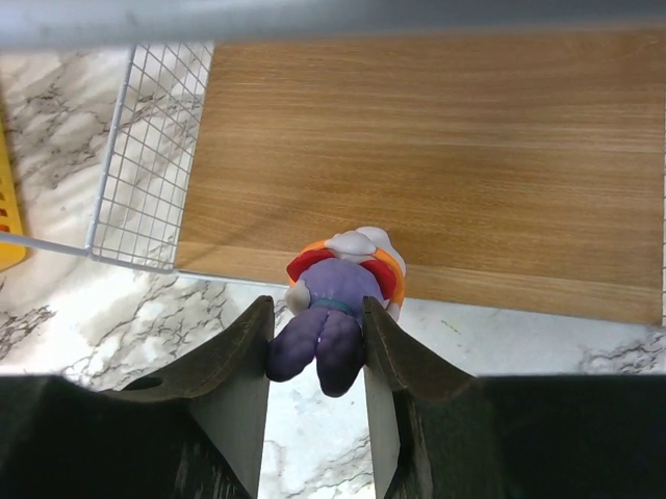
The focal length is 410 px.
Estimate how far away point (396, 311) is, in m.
0.178
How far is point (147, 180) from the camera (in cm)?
30.8
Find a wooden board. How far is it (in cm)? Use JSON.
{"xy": [505, 155], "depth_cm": 24.2}
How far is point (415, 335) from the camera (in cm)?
25.0
